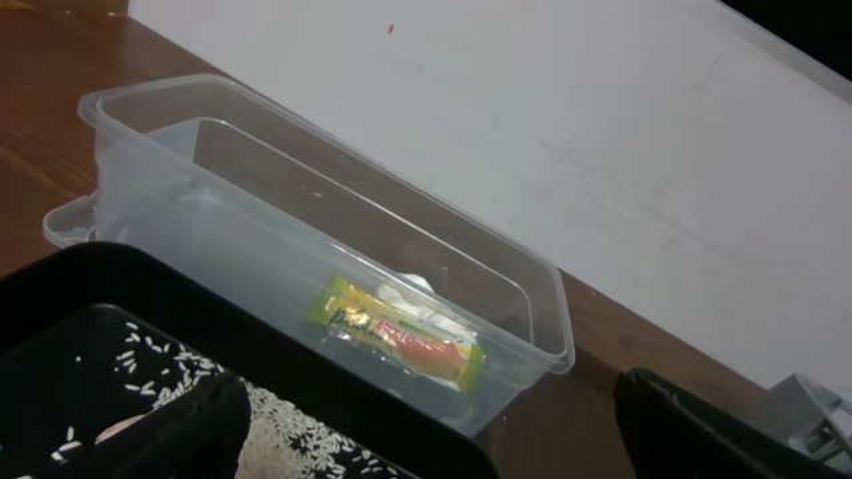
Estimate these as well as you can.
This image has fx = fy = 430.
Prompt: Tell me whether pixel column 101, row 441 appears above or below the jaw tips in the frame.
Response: Pixel column 101, row 441 appears below the jaw tips in the frame.

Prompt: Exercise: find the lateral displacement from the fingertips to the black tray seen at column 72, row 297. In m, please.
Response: About 0.196 meters to the left, I think.

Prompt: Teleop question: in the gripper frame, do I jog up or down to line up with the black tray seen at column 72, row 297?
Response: Go down.

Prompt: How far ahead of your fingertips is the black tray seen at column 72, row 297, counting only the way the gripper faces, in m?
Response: It's 0.124 meters.

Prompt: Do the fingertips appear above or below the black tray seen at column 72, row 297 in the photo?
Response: The fingertips appear below the black tray seen at column 72, row 297 in the photo.

